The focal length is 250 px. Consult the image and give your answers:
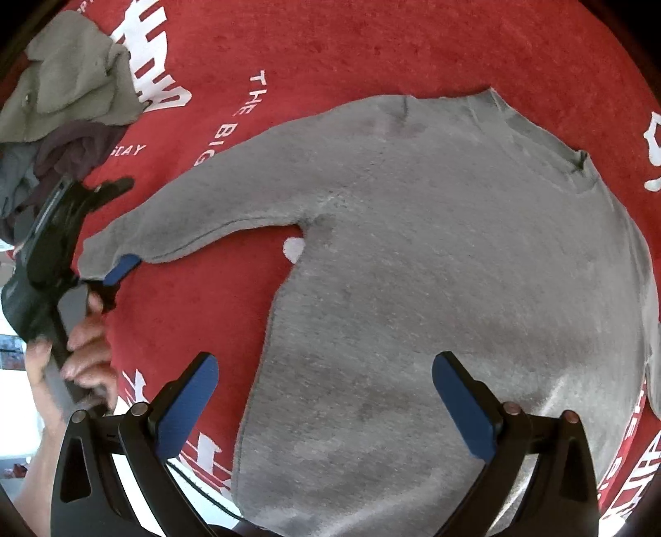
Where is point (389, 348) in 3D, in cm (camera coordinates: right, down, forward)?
(3.9, 4.0, 14.4)

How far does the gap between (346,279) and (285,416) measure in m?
0.098

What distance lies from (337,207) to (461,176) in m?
0.111

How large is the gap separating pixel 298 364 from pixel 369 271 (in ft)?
0.241

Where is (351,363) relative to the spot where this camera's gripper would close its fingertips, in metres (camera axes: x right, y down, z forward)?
(0.015, 0.013, 0.016)

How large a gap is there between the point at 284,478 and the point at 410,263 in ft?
0.582

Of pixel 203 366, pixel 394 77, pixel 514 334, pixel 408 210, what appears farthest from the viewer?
pixel 394 77

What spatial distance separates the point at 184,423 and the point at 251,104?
404 millimetres

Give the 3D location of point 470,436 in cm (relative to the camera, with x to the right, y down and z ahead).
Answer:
(5.1, 5.5, 6.6)

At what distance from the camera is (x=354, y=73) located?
0.235 m

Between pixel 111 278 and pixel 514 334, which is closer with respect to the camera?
pixel 514 334

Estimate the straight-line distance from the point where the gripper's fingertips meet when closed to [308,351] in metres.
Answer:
0.026

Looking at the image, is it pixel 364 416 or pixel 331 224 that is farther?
pixel 331 224

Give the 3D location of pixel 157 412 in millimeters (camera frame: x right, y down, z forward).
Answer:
(-55, 44, 62)

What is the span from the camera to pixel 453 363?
9.1 cm

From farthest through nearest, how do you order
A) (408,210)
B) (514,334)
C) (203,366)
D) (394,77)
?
(394,77)
(408,210)
(514,334)
(203,366)

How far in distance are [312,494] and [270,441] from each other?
0.053 meters

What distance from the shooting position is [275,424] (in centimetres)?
14.9

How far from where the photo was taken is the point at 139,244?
23.3 centimetres

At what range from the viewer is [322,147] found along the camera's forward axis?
217 mm

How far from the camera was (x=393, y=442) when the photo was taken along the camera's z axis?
5.25 inches

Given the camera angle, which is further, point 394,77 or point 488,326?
point 394,77

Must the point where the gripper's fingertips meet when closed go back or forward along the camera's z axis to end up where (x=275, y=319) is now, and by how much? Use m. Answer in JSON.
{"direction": "forward", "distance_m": 0.037}

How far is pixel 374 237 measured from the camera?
0.544 ft

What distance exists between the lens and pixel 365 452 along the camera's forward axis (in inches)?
5.34

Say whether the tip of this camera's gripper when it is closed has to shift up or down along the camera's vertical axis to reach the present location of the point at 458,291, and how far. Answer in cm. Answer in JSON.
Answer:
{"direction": "up", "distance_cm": 3.0}

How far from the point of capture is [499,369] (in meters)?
0.126
